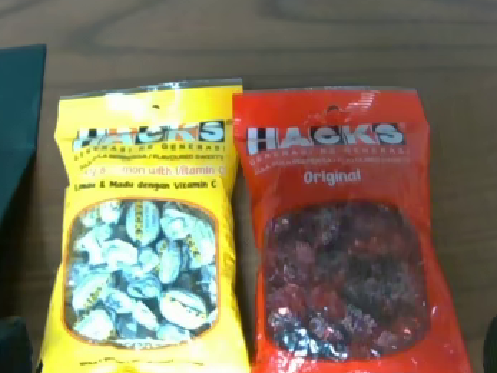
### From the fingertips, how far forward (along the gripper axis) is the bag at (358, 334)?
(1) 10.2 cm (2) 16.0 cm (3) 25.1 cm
1

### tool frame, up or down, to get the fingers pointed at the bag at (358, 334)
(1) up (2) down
2

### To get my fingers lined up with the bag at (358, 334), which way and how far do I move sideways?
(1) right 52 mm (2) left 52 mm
1

